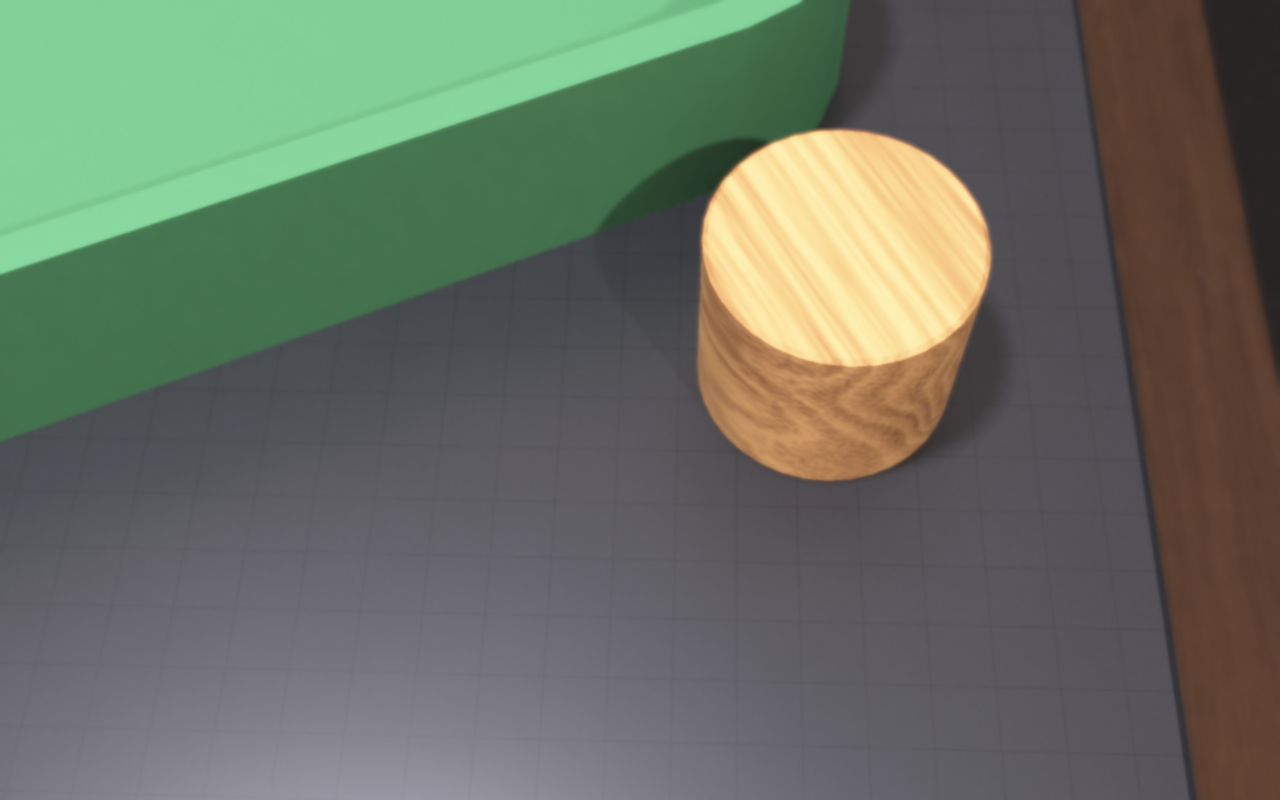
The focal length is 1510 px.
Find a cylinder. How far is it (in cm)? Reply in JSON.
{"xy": [836, 301], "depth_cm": 23.6}
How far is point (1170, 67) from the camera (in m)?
1.19
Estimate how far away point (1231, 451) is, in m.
1.03
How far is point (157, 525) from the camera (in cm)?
26.4
